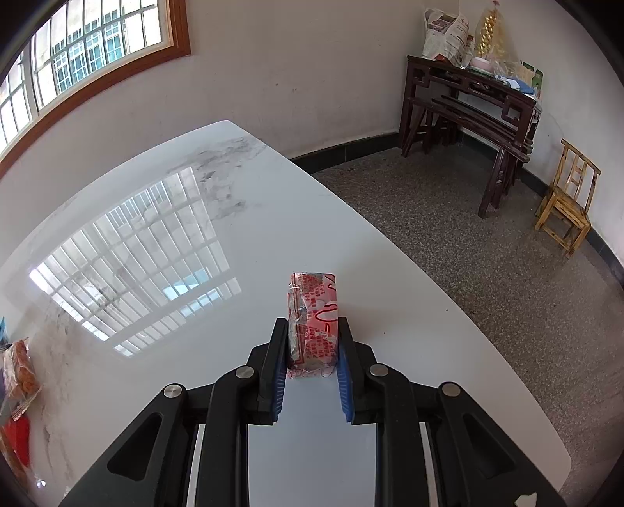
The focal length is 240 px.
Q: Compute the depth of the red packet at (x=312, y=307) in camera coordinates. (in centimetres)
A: 10.7 cm.
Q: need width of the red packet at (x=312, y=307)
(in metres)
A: It's about 0.022 m across.
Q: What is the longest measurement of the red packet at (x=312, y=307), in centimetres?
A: It measures roughly 4.8 cm.
